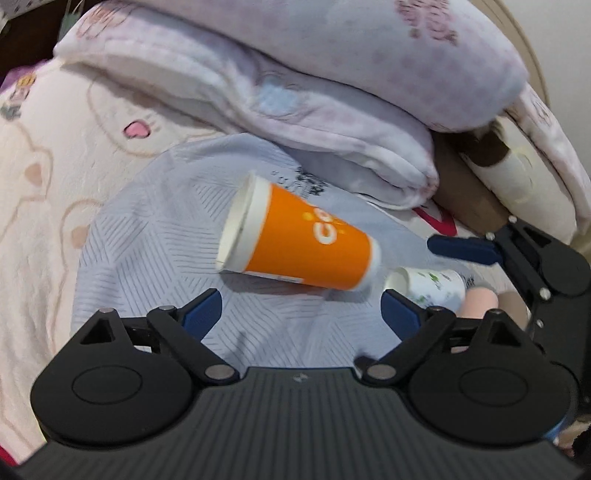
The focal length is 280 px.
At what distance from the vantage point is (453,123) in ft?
1.079

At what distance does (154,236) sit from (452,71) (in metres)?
0.365

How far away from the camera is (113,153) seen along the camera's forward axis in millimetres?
257

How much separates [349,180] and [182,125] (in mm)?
253

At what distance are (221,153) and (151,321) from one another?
10.54 inches

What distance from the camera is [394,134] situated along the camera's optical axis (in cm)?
33.6

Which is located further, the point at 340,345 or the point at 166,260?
the point at 340,345

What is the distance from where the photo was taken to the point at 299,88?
322mm

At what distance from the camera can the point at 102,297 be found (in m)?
0.166

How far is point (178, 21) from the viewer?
0.253 metres

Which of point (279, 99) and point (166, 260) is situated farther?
point (279, 99)

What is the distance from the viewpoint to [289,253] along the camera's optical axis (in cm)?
20.6

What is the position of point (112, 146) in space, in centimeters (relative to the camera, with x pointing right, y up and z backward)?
(-22.0, 9.5, -26.0)

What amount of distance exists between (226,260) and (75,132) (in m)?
0.261

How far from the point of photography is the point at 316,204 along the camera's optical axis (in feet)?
1.111

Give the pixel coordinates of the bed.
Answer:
(46,264)

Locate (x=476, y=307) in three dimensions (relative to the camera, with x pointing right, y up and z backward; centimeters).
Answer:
(24.0, -10.8, -30.3)

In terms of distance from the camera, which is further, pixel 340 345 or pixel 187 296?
pixel 340 345
